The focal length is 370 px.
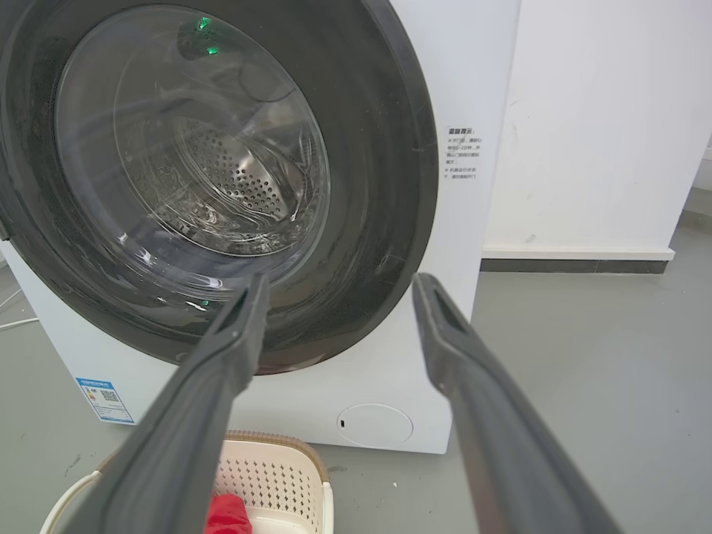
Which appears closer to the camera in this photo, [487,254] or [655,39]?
[655,39]

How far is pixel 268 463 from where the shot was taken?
0.493 metres

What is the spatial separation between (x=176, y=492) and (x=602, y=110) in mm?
1059

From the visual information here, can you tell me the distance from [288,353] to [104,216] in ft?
0.908

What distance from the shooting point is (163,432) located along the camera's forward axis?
0.216 ft

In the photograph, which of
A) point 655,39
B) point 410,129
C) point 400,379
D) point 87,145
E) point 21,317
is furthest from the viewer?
point 21,317

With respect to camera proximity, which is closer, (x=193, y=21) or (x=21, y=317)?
(x=193, y=21)

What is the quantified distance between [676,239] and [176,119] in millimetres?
1485

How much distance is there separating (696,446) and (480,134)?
670 millimetres

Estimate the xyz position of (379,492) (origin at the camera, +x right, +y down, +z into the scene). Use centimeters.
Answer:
(3.5, 34.7, 56.6)

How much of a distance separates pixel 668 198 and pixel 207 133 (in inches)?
43.19

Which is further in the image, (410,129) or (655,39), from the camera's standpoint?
(655,39)

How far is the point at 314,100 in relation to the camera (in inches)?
11.99

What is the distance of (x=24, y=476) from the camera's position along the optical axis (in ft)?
1.914

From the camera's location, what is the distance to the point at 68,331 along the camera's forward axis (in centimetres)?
51.7

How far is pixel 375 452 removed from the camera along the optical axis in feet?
2.034

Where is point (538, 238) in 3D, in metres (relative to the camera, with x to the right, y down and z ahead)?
(0.499, -0.080, 1.035)

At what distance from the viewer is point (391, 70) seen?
26.5 centimetres

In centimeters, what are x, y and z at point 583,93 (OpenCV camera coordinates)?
(50.7, -39.0, 83.1)

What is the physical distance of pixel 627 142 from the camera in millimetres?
879

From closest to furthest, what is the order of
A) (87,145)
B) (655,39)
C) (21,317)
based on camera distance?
(87,145)
(655,39)
(21,317)

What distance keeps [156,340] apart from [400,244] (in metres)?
0.343

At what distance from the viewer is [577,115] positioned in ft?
2.813
